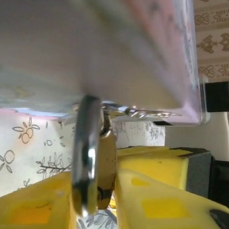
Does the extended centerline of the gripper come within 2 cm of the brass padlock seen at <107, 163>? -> Yes.
